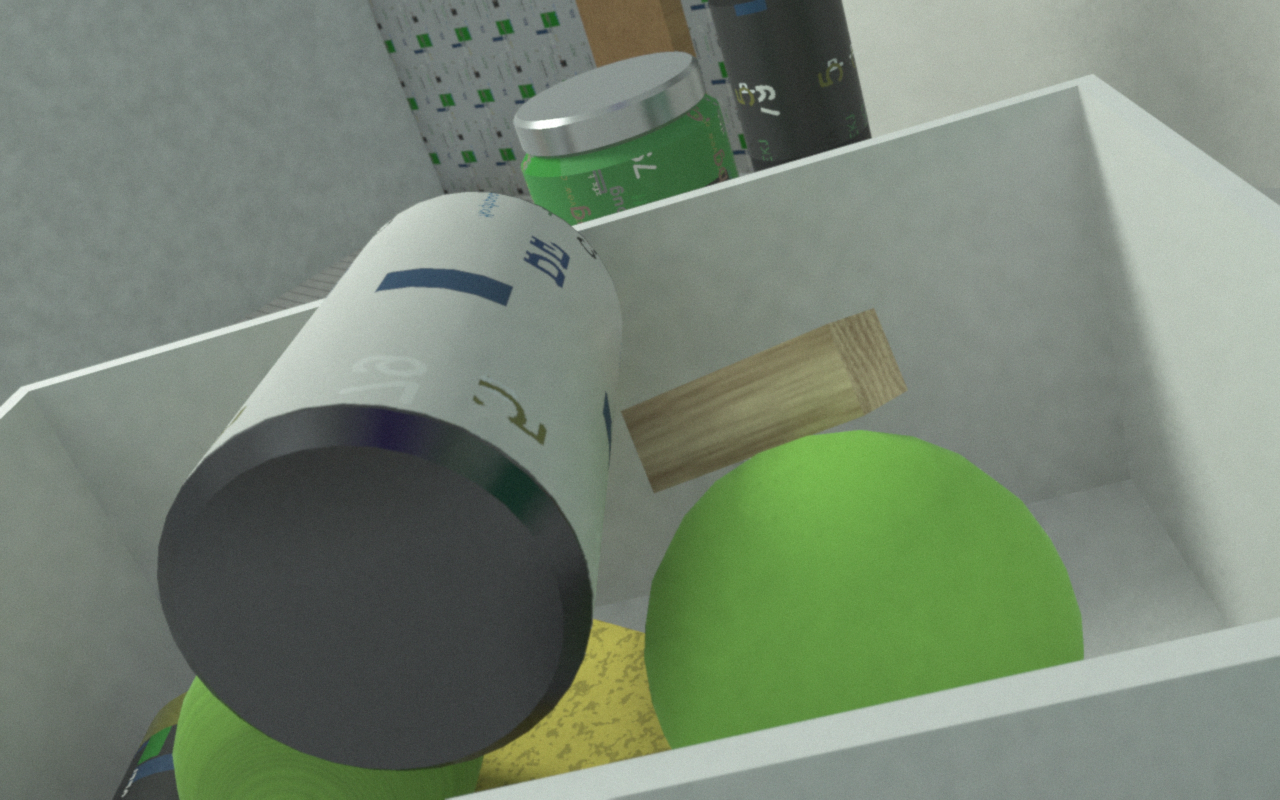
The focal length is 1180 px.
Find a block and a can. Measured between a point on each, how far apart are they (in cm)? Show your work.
Block: pixel (765, 401), depth ~ 22.2 cm
Can: pixel (411, 497), depth ~ 16.6 cm
Offset across the image ~ 5.7 cm
Depth offset = 22.2 - 16.6 = 5.6 cm
Total distance = sqrt(offset across the image**2 + depth offset**2) = sqrt(5.7**2 + 5.6**2) = 8.0 cm
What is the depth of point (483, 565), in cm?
17.1
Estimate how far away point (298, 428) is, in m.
0.165
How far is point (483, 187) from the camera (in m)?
4.321
